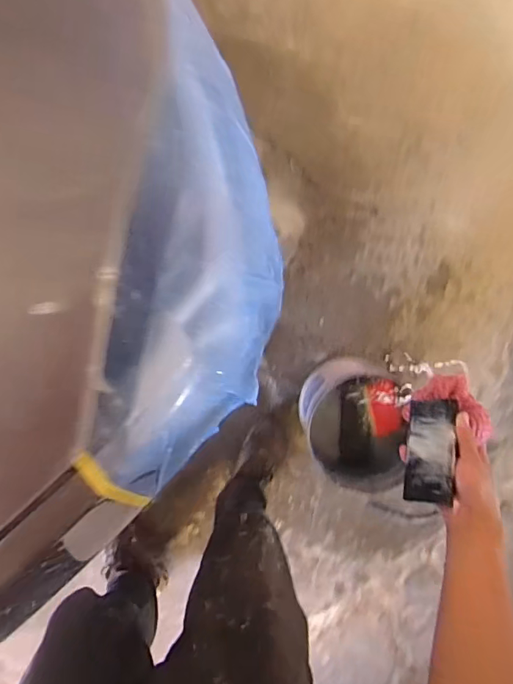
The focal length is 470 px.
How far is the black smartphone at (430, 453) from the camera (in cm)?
65.2
